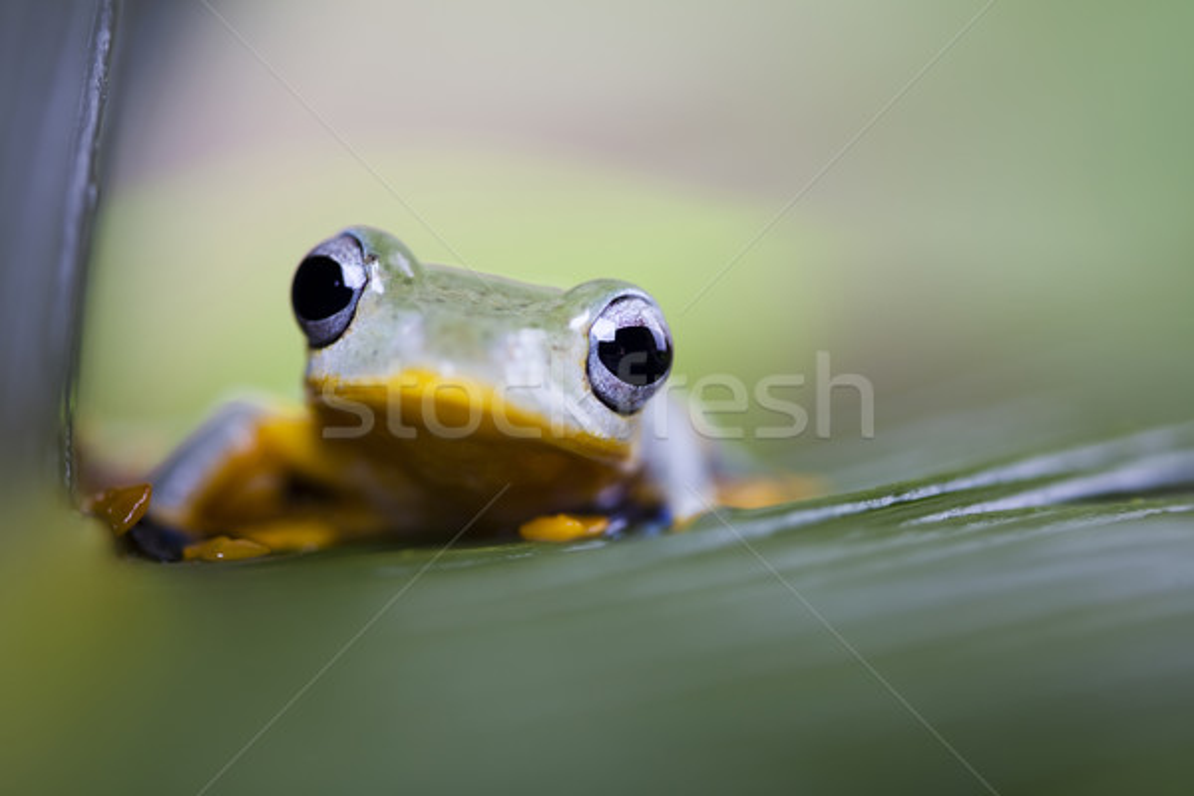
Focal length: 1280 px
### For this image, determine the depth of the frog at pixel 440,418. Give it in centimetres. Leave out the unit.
7.3

